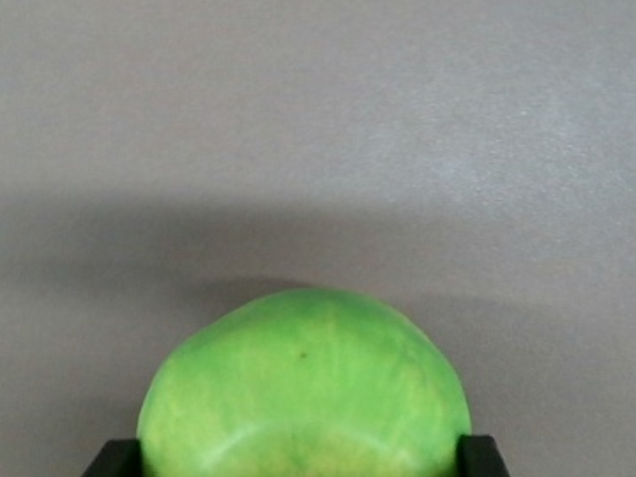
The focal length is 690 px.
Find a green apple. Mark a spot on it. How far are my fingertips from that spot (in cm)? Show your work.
Where the fingertips would meet: at (299, 461), depth ≈ 16.4 cm
Green apple: at (302, 423), depth ≈ 13.3 cm
Ahead = object depth − fingertip depth = 13.3 − 16.4 = -3.1 cm
Right of the fingertips ≈ 0.3 cm
Down from the fingertips ≈ -1.9 cm
Distance = √(ahead² + right² + down²) = √((-3.1)² + 0.3² + (-1.9)²) = 3.6 cm
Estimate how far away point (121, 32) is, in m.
0.22
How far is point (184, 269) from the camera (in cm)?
22.4
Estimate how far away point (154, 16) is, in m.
0.22
